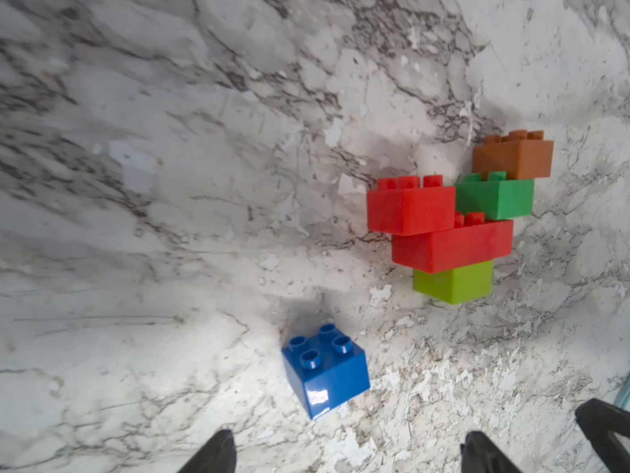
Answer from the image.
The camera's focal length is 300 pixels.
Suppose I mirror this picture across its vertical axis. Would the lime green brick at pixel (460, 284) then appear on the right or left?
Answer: left
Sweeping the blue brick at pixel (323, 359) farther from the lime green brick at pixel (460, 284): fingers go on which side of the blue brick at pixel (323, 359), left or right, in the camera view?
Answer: right
